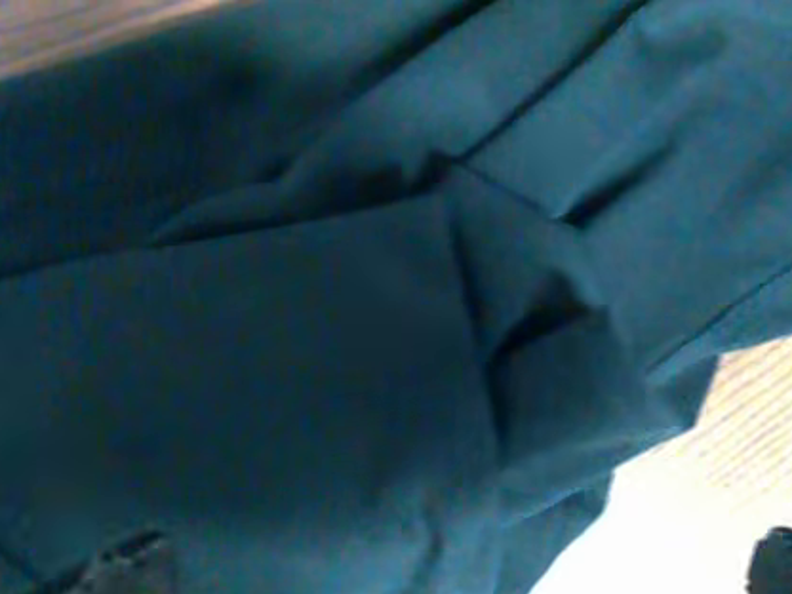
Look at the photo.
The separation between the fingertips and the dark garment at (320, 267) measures 93 millimetres.
